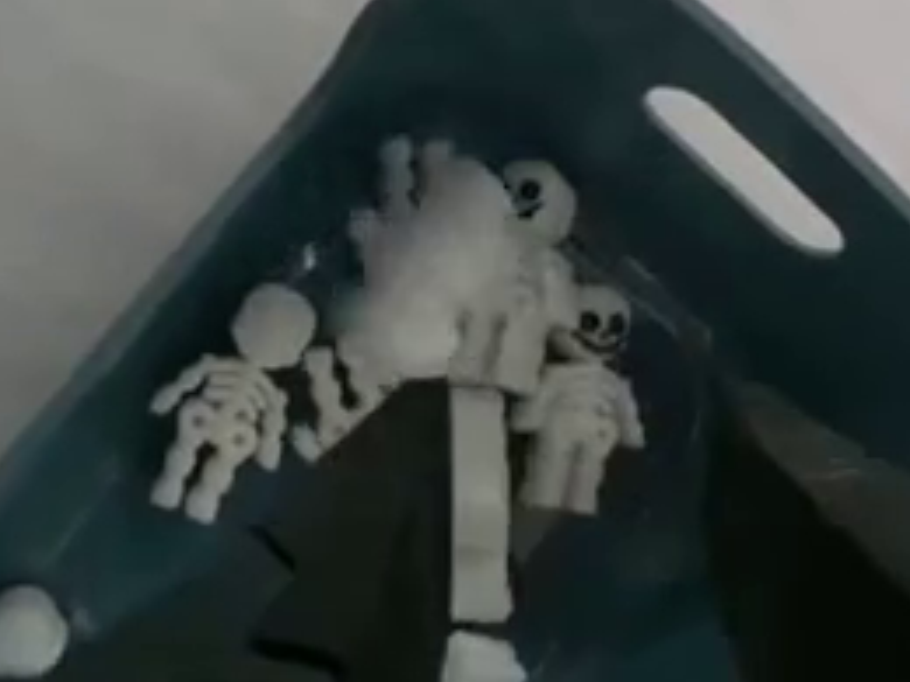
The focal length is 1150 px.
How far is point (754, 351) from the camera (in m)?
0.175
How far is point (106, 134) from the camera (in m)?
0.173
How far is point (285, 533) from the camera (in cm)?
7.4
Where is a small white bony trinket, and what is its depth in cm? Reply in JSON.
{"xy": [229, 400], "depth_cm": 15.1}
